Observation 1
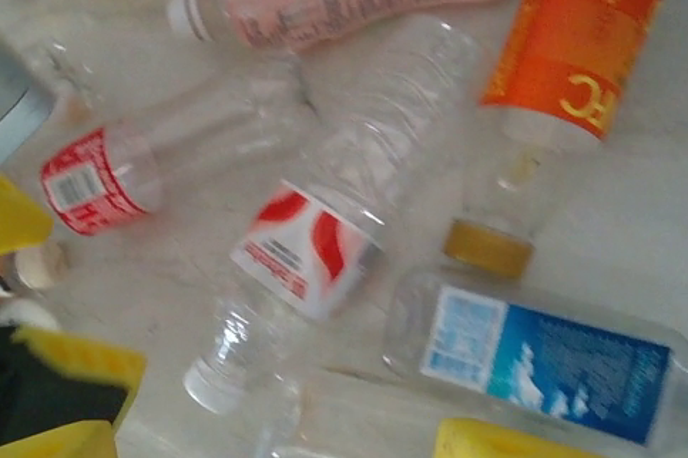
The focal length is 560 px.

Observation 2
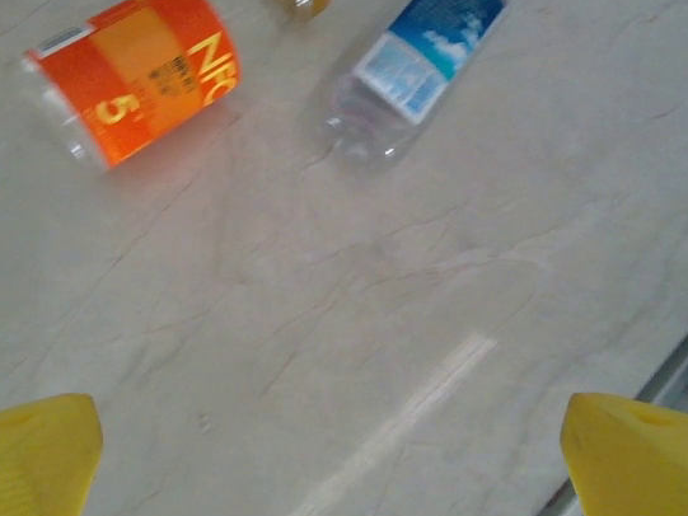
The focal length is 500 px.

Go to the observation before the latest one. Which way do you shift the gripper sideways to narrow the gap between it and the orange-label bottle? right
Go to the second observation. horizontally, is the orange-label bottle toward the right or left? left
